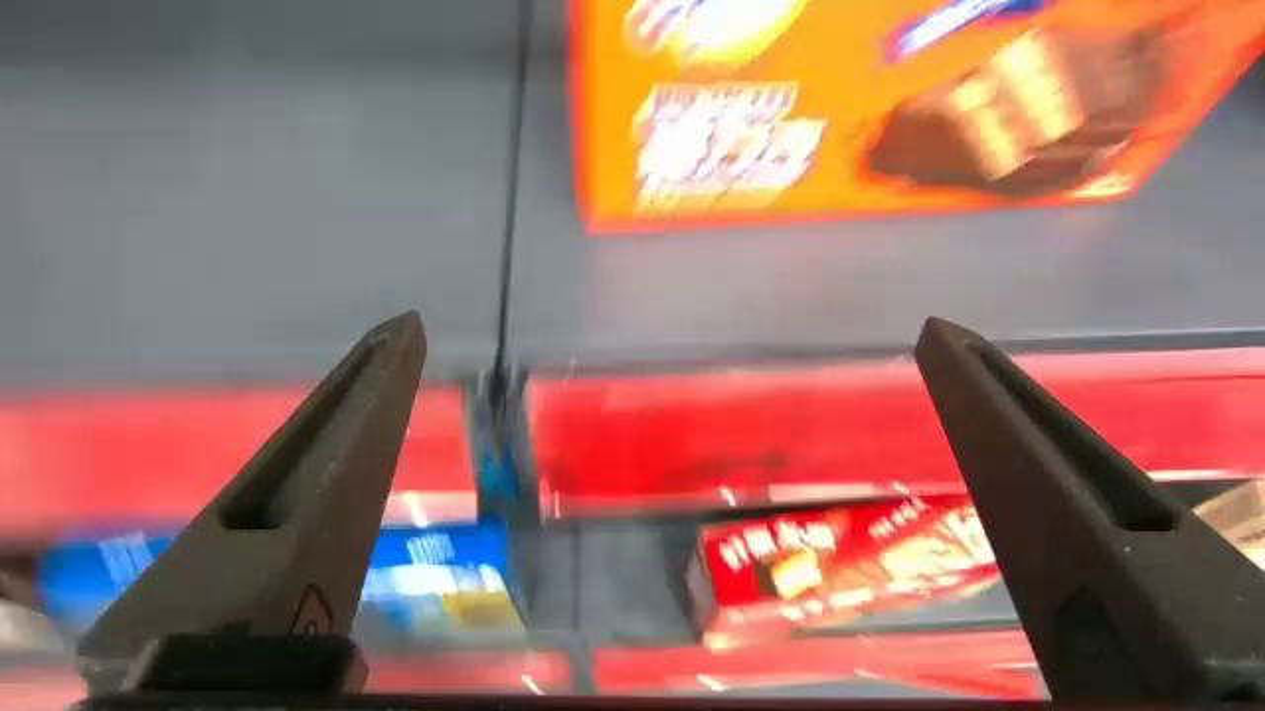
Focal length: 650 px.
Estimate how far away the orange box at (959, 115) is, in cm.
19.6
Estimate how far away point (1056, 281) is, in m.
0.203
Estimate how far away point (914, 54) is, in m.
0.170
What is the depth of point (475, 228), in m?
0.210
